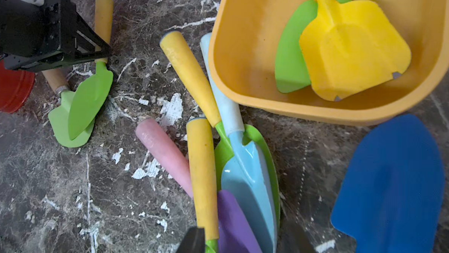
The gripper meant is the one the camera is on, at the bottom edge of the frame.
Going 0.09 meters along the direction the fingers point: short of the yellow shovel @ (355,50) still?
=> Yes.
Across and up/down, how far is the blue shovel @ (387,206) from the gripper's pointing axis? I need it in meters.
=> Right 0.104 meters, down 0.056 meters.
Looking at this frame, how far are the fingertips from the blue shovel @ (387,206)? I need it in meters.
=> 0.135 meters.
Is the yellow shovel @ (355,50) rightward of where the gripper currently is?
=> Yes.
